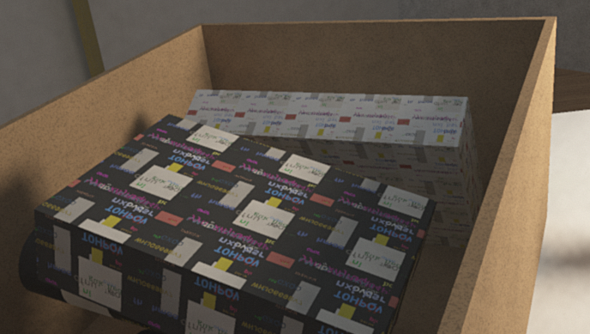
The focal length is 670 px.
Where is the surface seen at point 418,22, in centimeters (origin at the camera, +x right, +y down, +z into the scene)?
(12.7, -14.8, 69.2)

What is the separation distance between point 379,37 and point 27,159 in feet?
1.218

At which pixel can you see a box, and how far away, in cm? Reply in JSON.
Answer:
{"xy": [237, 248], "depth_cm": 41.4}

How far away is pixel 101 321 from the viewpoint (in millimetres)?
656

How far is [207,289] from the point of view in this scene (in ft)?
1.288

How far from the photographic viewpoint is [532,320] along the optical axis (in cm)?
58.9

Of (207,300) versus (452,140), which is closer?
(207,300)

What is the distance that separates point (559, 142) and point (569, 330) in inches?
15.42

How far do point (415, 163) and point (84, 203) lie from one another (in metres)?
0.287

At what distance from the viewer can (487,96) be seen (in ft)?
2.288

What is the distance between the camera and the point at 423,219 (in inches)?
18.66

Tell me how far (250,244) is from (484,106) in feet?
1.241

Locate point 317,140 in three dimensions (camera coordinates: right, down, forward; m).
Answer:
(0.020, -0.024, 0.599)

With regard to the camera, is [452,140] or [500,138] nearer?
[452,140]

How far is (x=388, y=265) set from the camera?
0.422m

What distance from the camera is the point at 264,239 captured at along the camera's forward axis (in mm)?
426

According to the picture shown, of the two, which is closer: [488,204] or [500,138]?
[488,204]

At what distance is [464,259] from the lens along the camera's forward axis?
301 mm
